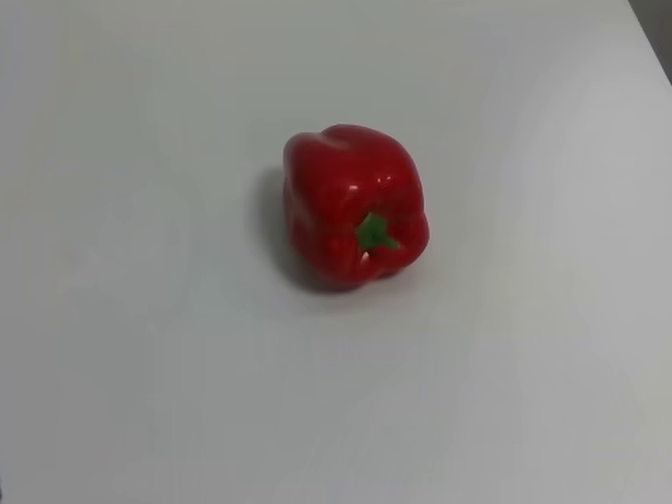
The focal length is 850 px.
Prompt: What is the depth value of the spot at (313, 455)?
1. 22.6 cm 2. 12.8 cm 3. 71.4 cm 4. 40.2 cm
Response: 4

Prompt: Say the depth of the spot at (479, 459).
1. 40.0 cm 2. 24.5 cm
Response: 1

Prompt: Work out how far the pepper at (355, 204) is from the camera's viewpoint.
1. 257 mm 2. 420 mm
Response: 2

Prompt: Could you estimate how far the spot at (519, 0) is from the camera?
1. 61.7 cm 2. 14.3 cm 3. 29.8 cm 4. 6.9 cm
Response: 1

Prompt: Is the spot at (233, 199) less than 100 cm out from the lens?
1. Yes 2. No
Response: 1

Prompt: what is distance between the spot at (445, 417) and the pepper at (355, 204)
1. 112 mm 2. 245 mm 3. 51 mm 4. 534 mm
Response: 1

